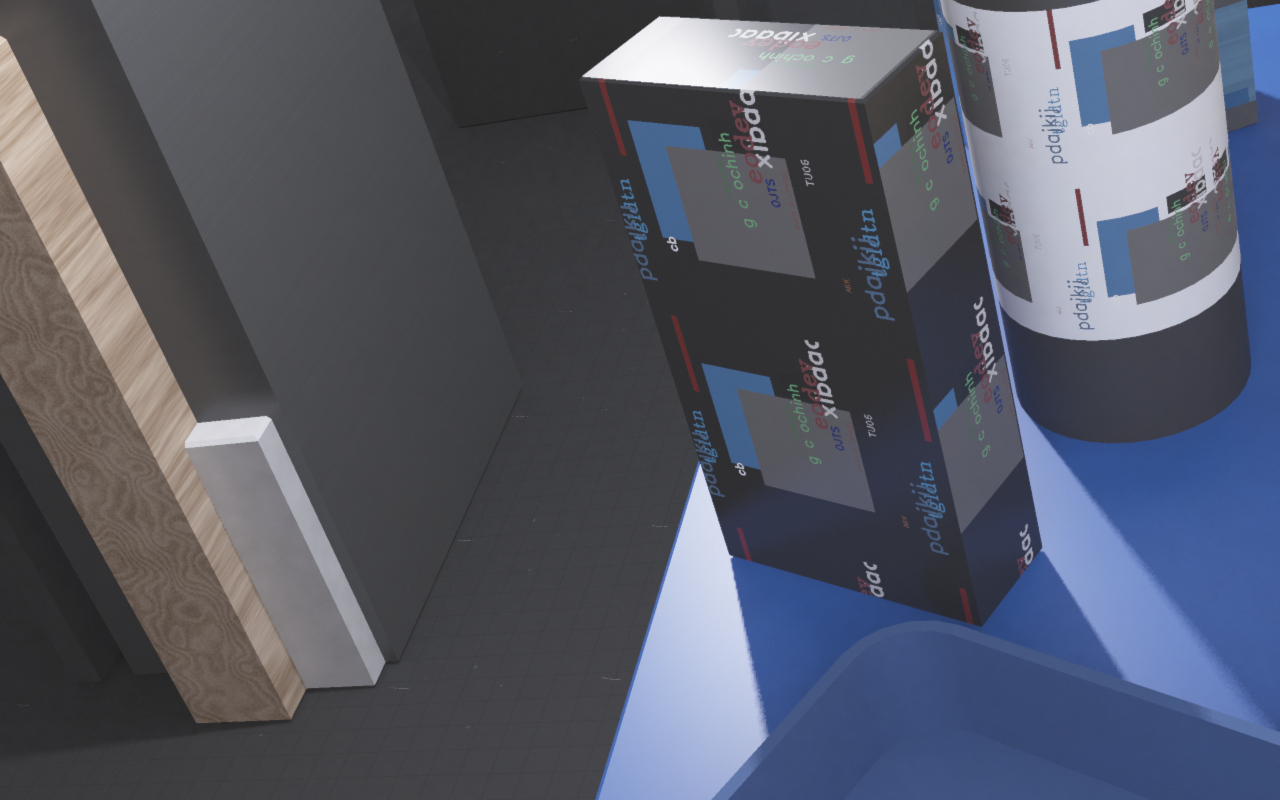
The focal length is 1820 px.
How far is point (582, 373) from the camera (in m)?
2.228
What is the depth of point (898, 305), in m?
0.468
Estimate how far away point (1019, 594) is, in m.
0.533
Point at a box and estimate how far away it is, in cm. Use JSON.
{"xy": [824, 301], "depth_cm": 48.4}
